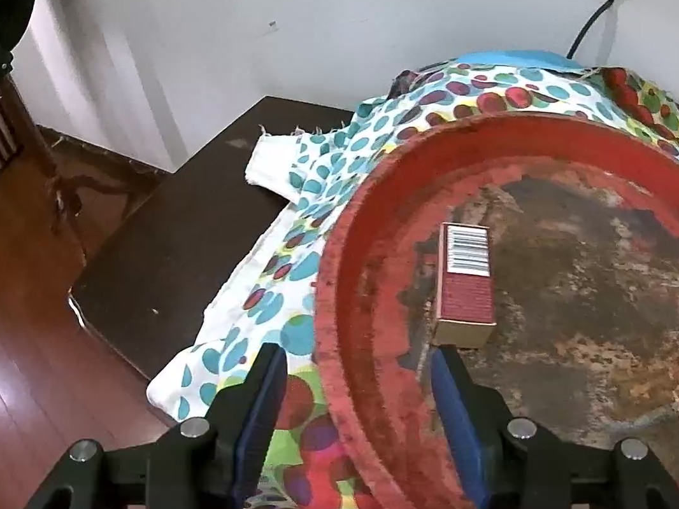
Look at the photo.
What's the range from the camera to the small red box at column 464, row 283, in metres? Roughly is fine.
Around 0.19 metres
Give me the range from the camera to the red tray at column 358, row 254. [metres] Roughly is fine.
Around 0.22 metres
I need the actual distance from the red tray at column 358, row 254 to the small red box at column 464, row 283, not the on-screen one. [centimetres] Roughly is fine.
Around 6 centimetres
